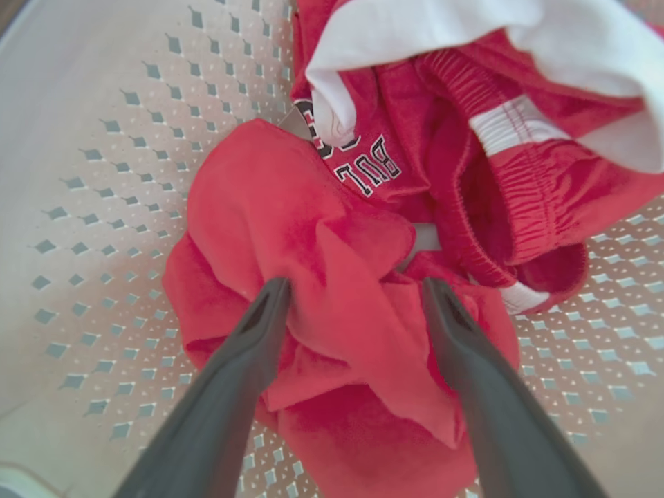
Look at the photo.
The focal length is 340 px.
<question>What is the depth value of point <112, 393> in metres? Answer in a sentence.</question>
<answer>It's about 0.175 m away.</answer>
<question>How far apart, point to point, are point <52, 434> and point <75, 68> in metres? Answer in a sentence.</question>
<answer>That's roughly 0.140 m.</answer>
<question>What distance separates point <62, 373> from the camera in metres? Answer in a sentence.</question>
<answer>It's about 0.160 m away.</answer>
<question>Is point <77, 355> nearer to the camera than point <75, 68>, or the other way round? Answer in a sentence.</question>
<answer>I'd say point <75, 68>.</answer>
<question>Depth to point <623, 243>, please. [metres] Tell me briefly.</question>
<answer>0.150 m from the camera.</answer>
<question>Tell me the distance from the viewpoint to point <29, 227>. [metres] Answer in a sentence.</question>
<answer>I'd estimate 0.143 m.</answer>
<question>Report the depth value at point <52, 434>. [metres] Tell me briefly.</question>
<answer>Close to 0.142 m.</answer>
